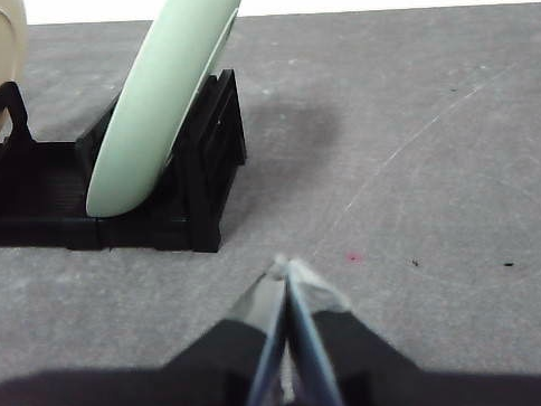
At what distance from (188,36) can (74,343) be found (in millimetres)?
173

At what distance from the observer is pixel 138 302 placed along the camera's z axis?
0.298 metres

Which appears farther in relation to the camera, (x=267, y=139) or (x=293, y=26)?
(x=293, y=26)

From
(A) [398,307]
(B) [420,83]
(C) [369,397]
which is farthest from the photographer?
(B) [420,83]

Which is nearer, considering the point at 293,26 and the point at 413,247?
the point at 413,247

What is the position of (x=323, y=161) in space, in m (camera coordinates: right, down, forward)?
(0.042, -0.033, 0.400)

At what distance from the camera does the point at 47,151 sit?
425 millimetres

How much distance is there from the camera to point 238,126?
1.277 ft

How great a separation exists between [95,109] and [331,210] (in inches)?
11.78

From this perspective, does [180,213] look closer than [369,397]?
No

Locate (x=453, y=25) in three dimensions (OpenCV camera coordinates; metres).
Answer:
(0.232, -0.225, 0.622)

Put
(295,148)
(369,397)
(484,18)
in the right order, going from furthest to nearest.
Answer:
(484,18) → (295,148) → (369,397)

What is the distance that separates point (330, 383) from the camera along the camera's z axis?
79mm

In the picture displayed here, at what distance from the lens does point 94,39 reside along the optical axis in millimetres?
704

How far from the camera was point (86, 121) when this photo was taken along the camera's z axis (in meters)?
0.501

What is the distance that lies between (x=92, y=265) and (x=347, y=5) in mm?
539

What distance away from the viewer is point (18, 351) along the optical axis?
0.913 feet

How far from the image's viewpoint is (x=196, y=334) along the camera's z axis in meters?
0.275

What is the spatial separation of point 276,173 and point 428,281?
0.497ft

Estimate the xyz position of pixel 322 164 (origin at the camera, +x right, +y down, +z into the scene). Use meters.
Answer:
(0.041, -0.030, 0.395)

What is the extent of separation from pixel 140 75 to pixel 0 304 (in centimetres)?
17.2

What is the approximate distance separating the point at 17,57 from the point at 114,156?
0.689 ft

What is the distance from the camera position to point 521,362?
241mm
